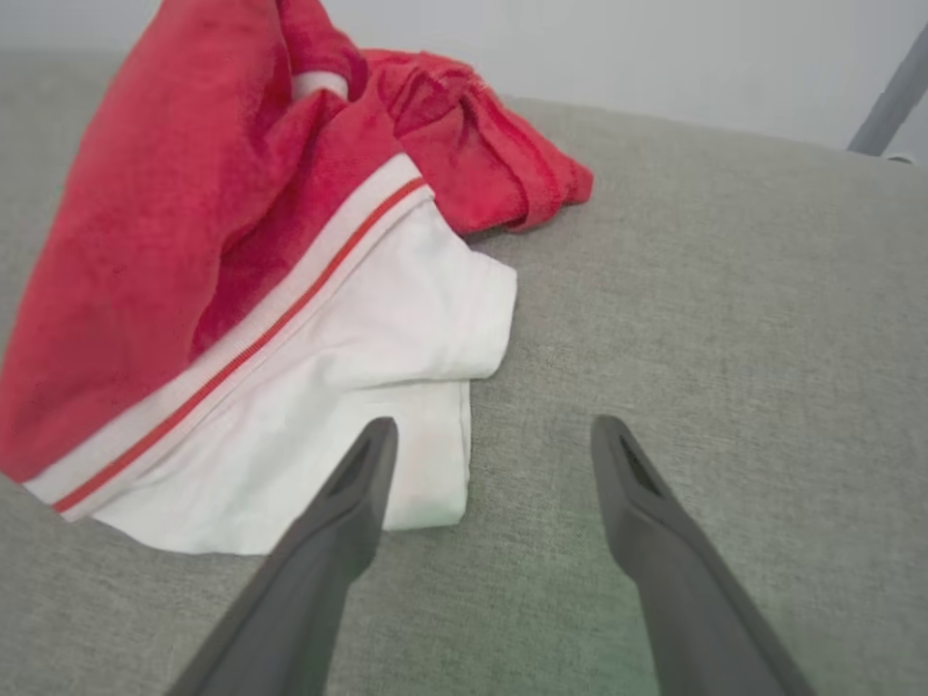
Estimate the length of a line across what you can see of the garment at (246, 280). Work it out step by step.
Actual size ≈ 13.2 cm
Endpoints: (59, 207), (485, 375)
Apparent size = √((485 − 59)² + (375 − 207)²) = 458 px
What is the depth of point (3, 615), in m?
0.139
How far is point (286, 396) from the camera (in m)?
0.155
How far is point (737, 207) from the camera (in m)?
0.243
